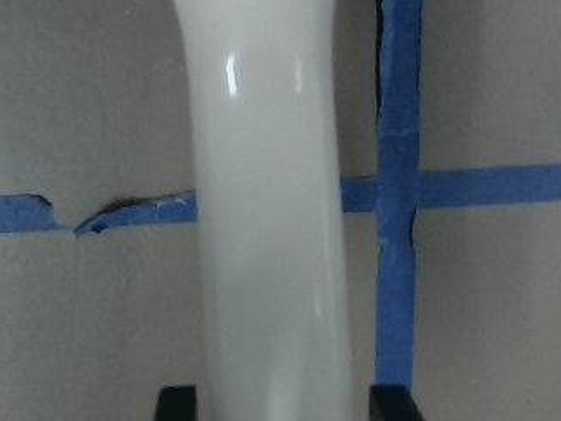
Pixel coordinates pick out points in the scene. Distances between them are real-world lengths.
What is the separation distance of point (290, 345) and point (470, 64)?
85mm

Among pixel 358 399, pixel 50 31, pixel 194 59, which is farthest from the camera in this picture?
pixel 358 399

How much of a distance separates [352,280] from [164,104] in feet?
0.21

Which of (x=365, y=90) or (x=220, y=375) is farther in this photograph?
(x=365, y=90)

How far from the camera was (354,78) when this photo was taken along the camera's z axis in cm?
18.3

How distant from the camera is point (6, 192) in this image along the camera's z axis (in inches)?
7.43

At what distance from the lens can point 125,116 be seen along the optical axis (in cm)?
18.3

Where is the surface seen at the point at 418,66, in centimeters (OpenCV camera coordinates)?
(3.1, -3.3, 18.3)

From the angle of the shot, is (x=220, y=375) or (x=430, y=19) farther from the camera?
(x=430, y=19)

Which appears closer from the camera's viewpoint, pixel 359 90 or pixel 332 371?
pixel 332 371

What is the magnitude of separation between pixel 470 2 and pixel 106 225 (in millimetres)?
100

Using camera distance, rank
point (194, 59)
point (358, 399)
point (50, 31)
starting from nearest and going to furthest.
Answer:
1. point (194, 59)
2. point (50, 31)
3. point (358, 399)

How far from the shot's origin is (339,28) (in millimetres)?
178

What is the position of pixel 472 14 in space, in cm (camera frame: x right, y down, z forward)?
(4.3, -4.4, 17.9)

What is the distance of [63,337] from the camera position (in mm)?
207

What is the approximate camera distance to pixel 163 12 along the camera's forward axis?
17.4 cm

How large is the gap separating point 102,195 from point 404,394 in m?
0.08

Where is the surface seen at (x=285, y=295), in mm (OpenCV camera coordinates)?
(1, 14, 134)

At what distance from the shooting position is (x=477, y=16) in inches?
7.07

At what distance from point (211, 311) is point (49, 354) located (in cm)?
8.8

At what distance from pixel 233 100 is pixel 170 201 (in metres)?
0.07

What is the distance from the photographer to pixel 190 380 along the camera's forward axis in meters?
0.22

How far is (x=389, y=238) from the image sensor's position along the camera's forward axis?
202mm
